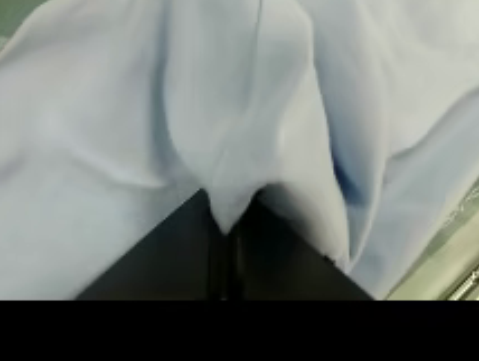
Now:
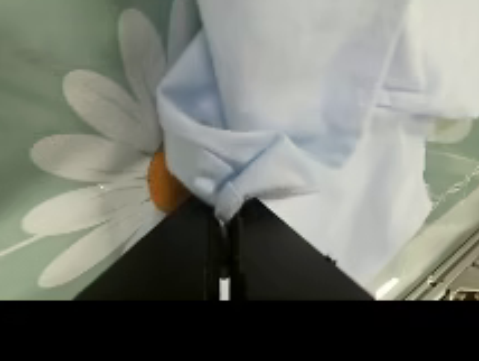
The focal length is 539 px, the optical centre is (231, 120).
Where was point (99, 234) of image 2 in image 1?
out of view
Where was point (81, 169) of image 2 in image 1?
out of view
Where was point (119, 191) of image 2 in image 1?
out of view
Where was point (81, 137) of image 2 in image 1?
out of view
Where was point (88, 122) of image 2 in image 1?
out of view
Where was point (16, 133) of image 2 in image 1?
out of view
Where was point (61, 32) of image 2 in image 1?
out of view
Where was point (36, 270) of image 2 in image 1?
out of view
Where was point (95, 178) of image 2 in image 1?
out of view
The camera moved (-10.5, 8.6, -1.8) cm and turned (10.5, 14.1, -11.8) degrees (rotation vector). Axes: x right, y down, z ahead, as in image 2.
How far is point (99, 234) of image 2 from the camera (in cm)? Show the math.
In image 1: out of view, so can't triangulate
Estimated depth: about 17.3 cm
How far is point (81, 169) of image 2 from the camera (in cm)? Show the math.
In image 1: out of view, so can't triangulate
Estimated depth: about 16.0 cm
